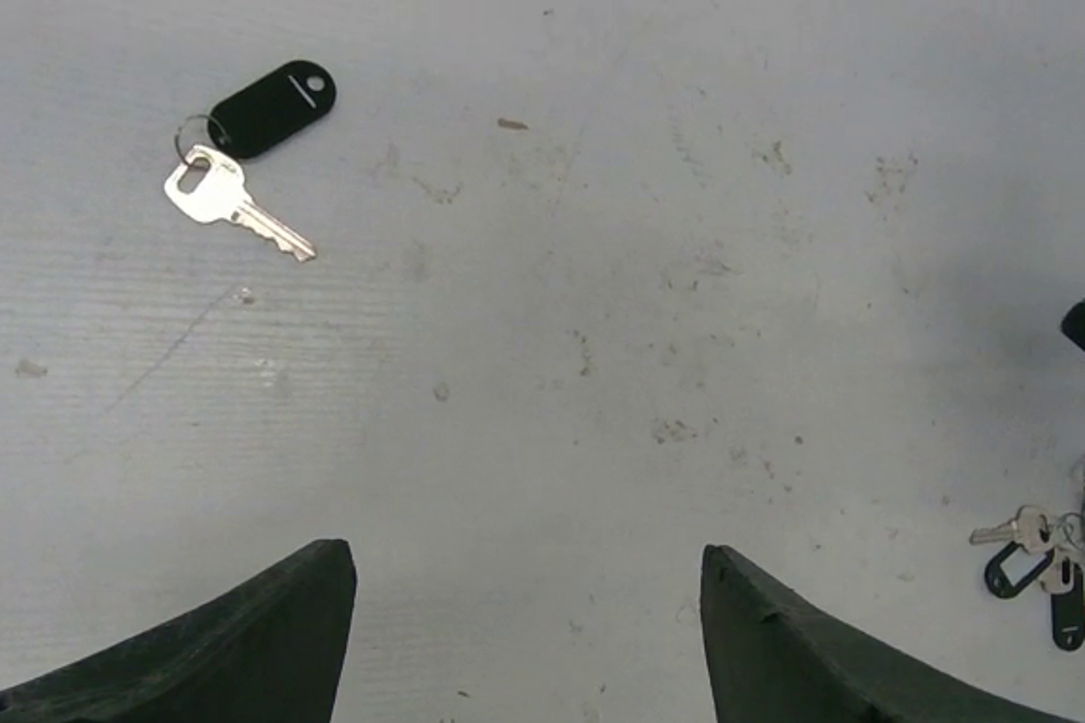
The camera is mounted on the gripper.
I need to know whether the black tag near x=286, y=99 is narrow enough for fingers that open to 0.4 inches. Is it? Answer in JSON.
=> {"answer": false}
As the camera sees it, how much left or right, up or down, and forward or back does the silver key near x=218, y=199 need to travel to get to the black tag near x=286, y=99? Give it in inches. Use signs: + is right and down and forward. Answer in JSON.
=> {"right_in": 0.9, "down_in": -1.5, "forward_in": 0.2}
